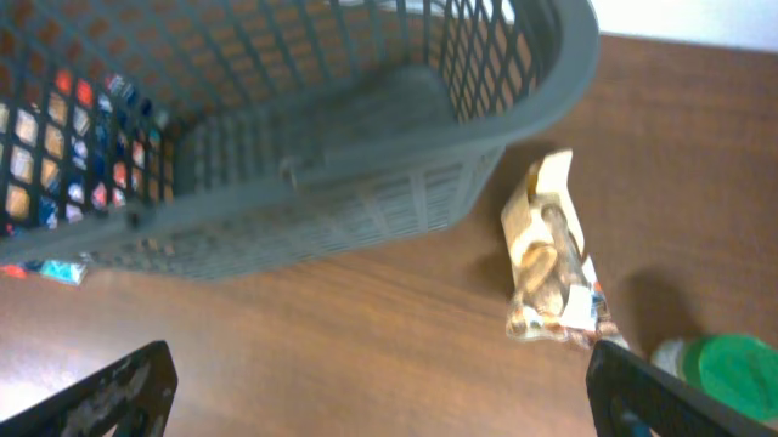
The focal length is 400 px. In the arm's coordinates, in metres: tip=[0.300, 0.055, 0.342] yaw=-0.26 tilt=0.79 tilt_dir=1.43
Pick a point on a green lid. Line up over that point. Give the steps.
Green lid: at (731, 362)
Going straight down, the gripper lands at: (426, 364)
Offset right in the image ≈ 0.247 m
Offset up in the image ≈ 0.002 m
Image right, in the arm's axes = (cos(yaw), sin(yaw)) = (cos(-0.26), sin(-0.26)) = (0.966, -0.257)
Image up, in the arm's axes = (-sin(yaw), cos(yaw)) = (0.257, 0.966)
Move = offset right × image right + offset up × image up = 0.247 × (0.966, -0.257) + 0.002 × (0.257, 0.966) = (0.239, -0.062) m
New position = tip + move = (0.300, 0.055) + (0.239, -0.062) = (0.539, -0.007) m
Length of the move = √(0.239² + (-0.062)²) = 0.247 m
Lined up before moving (within 0.02 m)? 0.247 ≥ 0.02, so no
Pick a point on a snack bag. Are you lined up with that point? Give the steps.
Snack bag: at (561, 313)
Going straight down, the gripper lands at: (426, 364)
Offset right in the image ≈ 0.132 m
Offset up in the image ≈ 0.047 m
Image right, in the arm's axes = (cos(yaw), sin(yaw)) = (cos(-0.26), sin(-0.26)) = (0.966, -0.257)
Image up, in the arm's axes = (-sin(yaw), cos(yaw)) = (0.257, 0.966)
Move = offset right × image right + offset up × image up = 0.132 × (0.966, -0.257) + 0.047 × (0.257, 0.966) = (0.140, 0.011) m
New position = tip + move = (0.300, 0.055) + (0.140, 0.011) = (0.440, 0.066) m
Length of the move = √(0.140² + 0.011²) = 0.140 m
Lined up (within 0.02 m)? 0.140 ≥ 0.02, so no
